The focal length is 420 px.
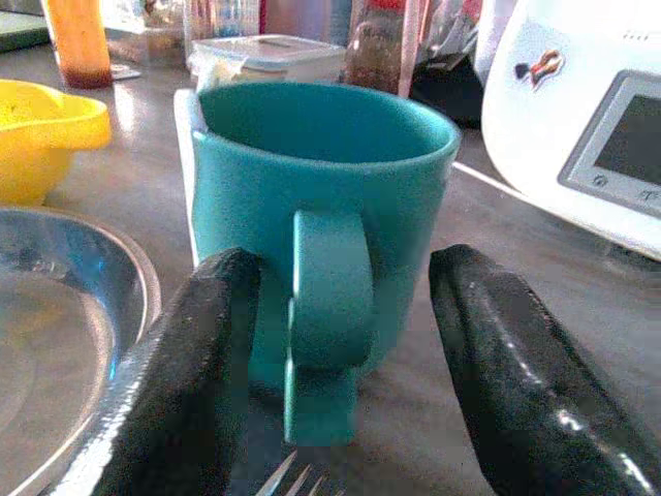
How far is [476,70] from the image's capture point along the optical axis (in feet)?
1.439

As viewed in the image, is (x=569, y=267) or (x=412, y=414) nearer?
(x=412, y=414)

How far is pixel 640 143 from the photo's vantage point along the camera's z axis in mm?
225

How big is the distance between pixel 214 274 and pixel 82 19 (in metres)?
0.453

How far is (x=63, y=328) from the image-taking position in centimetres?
15.2

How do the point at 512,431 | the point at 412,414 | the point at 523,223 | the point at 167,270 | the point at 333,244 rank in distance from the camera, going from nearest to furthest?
the point at 512,431
the point at 333,244
the point at 412,414
the point at 167,270
the point at 523,223

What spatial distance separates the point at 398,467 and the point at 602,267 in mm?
179

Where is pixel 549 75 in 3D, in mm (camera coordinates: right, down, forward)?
(139, -103, 261)

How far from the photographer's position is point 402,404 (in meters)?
0.141

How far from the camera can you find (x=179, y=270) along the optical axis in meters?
0.186

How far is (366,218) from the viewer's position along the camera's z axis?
0.313ft

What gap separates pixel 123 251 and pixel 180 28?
0.484m

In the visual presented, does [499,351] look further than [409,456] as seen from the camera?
No

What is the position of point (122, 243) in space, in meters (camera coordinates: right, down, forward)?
(-0.082, 0.001, 0.165)

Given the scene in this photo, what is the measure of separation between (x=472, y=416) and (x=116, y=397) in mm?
56

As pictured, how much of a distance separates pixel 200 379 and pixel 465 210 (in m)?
0.247

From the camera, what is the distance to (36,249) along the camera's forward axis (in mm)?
165

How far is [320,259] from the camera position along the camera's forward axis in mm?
84

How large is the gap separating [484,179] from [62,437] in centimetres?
30.1

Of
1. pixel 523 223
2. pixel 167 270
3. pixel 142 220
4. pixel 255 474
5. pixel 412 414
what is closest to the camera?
pixel 255 474

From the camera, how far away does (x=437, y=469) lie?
0.122 meters

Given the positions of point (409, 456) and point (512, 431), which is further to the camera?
point (409, 456)

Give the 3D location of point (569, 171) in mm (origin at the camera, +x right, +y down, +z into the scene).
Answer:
(139, -40, 239)
